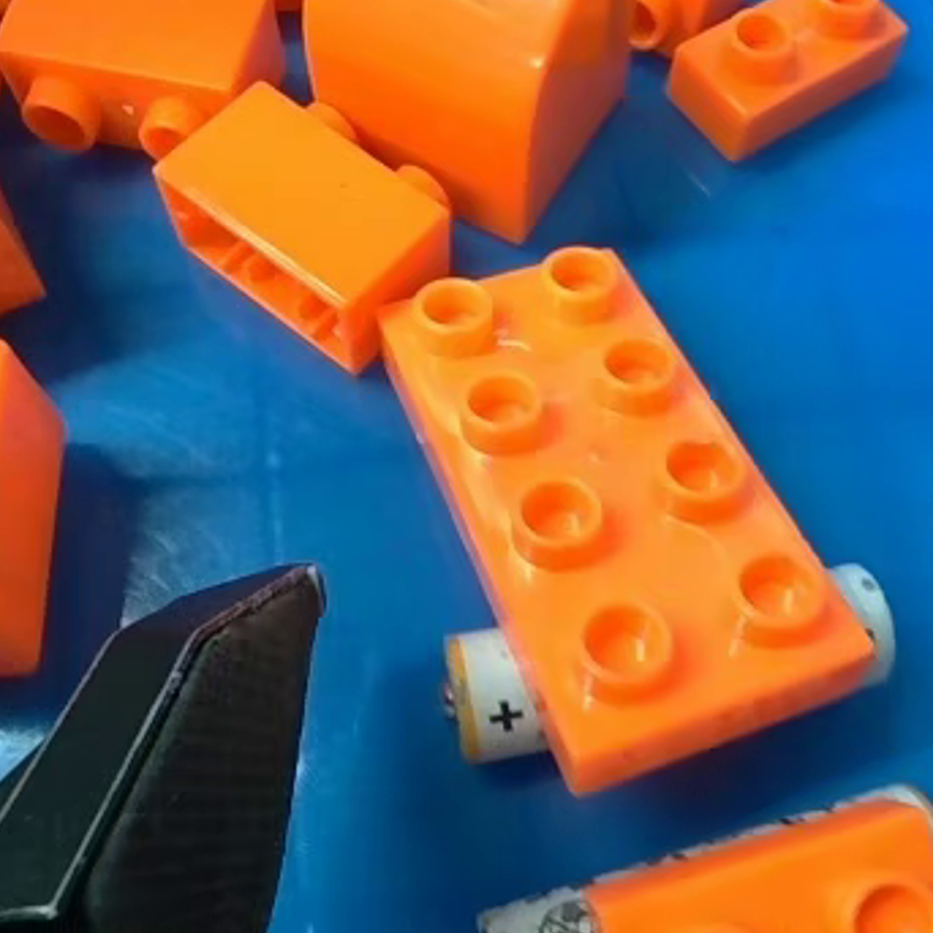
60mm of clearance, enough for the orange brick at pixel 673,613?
Yes
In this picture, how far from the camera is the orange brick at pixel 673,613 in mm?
102mm
